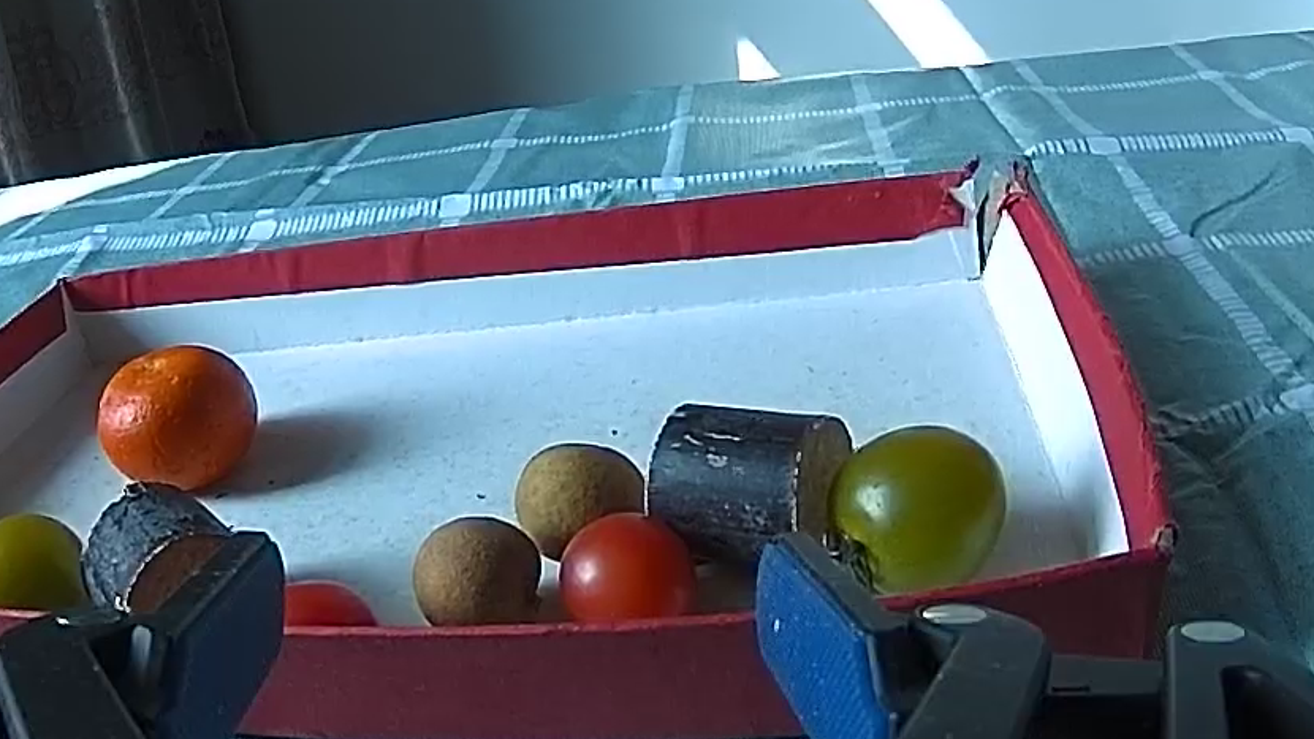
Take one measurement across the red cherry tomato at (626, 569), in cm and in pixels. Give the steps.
True size ≈ 2.6 cm
Opposite edges: (559, 569), (694, 569)
Apparent size = 694 − 559 = 135 px
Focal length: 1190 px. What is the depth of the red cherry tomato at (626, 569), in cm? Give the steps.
Depth = focal length × true size ÷ apparent size = 1190 × 2.6 ÷ 135 = 22.9 cm
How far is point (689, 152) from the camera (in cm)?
52.7
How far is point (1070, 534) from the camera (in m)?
0.228
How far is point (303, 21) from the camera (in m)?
1.342
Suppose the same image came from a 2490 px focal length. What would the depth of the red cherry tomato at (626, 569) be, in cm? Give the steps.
Depth = focal length × true size ÷ apparent size = 2490 × 2.6 ÷ 135 = 48.0 cm
